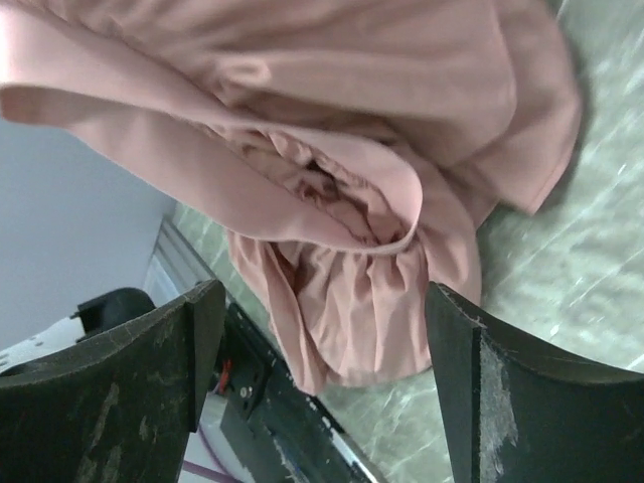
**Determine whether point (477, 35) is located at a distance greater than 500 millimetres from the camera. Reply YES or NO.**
NO

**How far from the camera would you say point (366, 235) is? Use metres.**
0.285 metres from the camera.

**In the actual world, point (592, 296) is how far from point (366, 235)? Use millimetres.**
Estimated: 134 millimetres.

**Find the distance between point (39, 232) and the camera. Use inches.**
25.3 inches, roughly.

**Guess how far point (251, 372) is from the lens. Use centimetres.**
Roughly 46.3 centimetres from the viewpoint.

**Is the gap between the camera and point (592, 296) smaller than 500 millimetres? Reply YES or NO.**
YES

